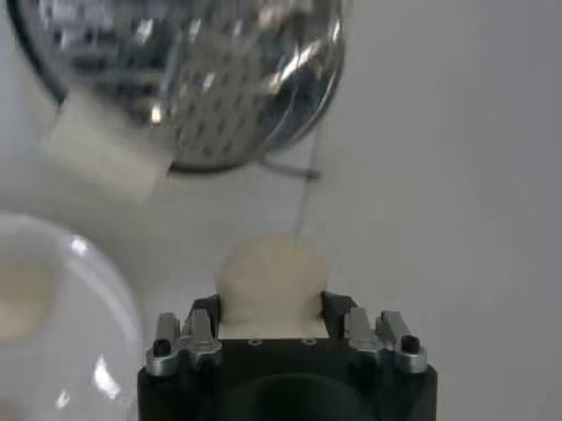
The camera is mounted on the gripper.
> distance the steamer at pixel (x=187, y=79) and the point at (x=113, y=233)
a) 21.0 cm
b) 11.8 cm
a)
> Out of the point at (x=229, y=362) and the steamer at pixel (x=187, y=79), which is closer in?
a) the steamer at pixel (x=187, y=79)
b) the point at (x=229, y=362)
b)
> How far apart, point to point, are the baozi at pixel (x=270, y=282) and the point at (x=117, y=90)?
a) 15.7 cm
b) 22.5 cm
b)
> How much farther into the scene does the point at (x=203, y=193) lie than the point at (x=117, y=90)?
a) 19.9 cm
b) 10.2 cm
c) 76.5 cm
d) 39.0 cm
a)
